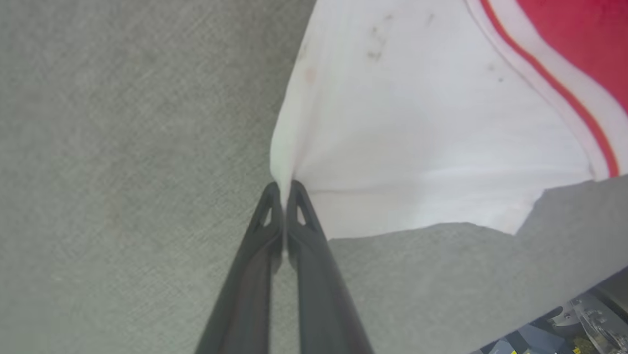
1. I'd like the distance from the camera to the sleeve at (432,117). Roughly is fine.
4 inches.
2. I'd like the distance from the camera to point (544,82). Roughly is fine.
4 inches.
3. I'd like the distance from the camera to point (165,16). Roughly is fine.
4 inches.
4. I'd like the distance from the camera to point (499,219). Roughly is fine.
5 inches.
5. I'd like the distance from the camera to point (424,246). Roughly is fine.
5 inches.
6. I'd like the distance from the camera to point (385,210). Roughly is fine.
5 inches.
